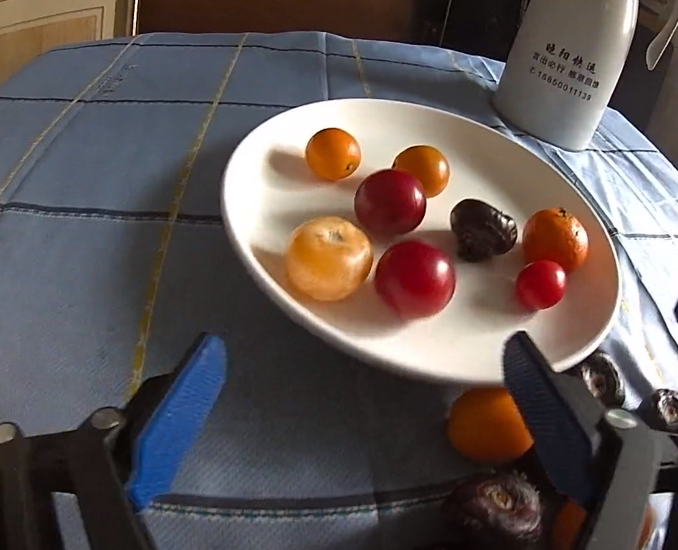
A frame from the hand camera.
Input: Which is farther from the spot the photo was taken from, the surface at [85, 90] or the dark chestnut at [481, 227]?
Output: The surface at [85, 90].
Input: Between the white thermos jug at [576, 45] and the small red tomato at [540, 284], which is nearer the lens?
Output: The small red tomato.
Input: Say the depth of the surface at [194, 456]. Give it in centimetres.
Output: Approximately 15.0 centimetres.
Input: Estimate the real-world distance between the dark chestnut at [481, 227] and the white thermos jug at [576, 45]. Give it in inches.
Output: Approximately 11.5 inches.
